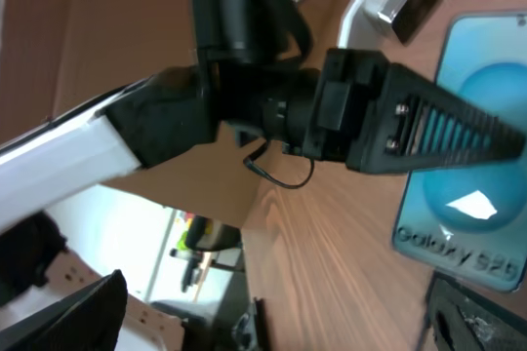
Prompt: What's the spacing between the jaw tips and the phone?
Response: 17.1 centimeters.

